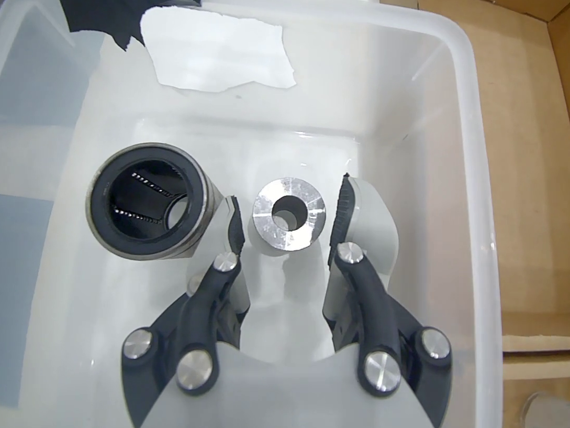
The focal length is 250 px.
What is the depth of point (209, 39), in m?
0.12
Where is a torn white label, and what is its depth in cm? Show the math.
Pixel: (197, 49)
Opposite edges: (145, 43), (289, 61)
Apparent size = sqrt((289 - 145)^2 + (61 - 43)^2) = 145 px
Physical size: about 7.3 cm
Distance from the camera = focal length * physical size / apparent size = 250 * 7.3 / 145 = 12.6 cm
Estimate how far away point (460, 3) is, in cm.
24.3
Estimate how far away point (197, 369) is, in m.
0.06
